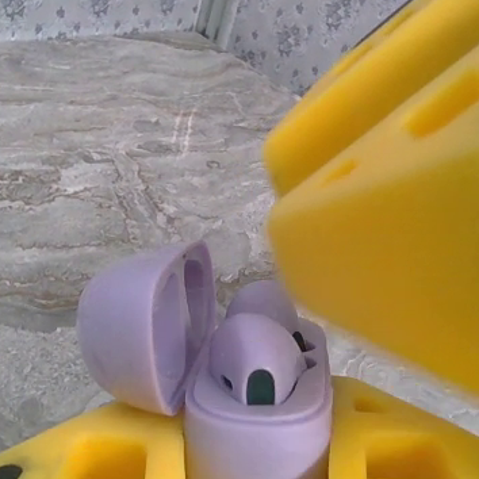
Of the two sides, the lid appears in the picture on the left.
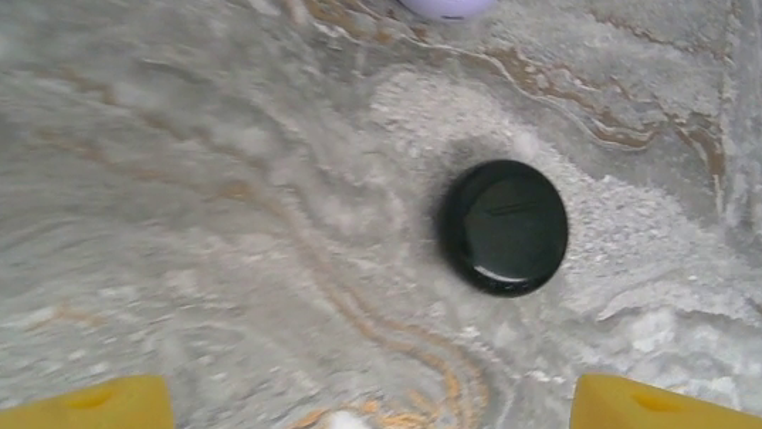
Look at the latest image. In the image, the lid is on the right.
